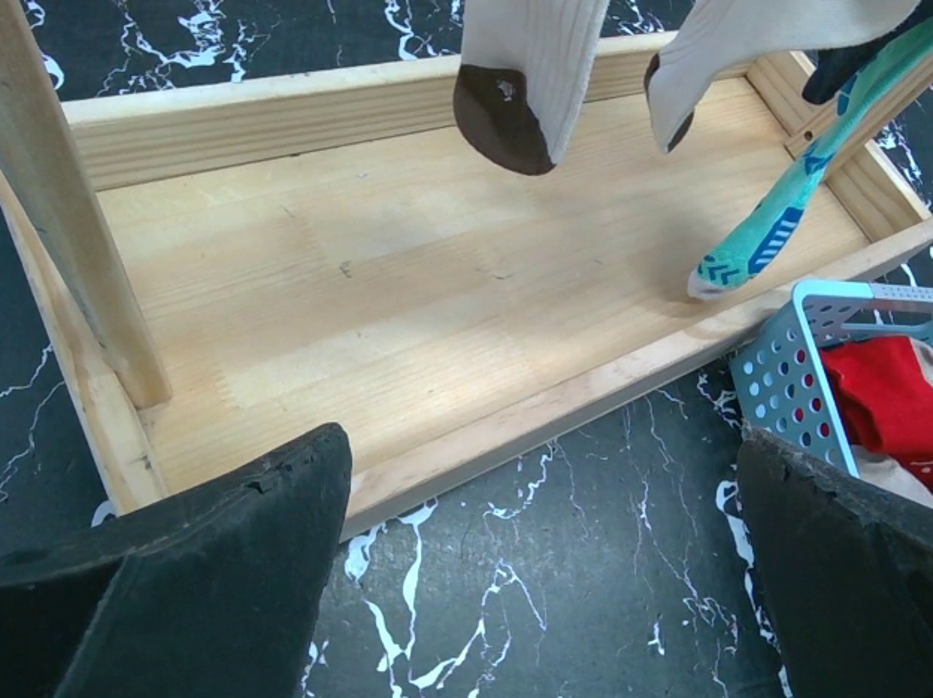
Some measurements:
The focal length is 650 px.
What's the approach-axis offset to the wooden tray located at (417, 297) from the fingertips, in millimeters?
approximately 185 millimetres

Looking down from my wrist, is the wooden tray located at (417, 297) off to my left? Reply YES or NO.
YES

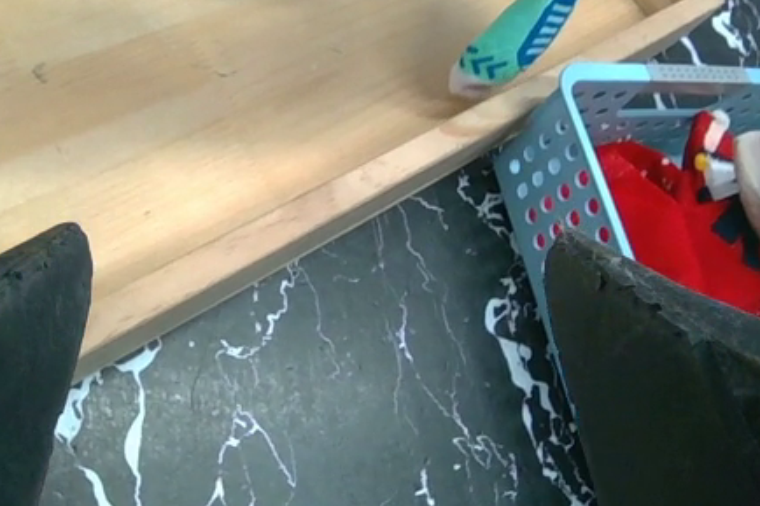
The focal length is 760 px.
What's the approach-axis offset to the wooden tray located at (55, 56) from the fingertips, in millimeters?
approximately 189 millimetres

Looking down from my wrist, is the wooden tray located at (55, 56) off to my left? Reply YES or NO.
YES

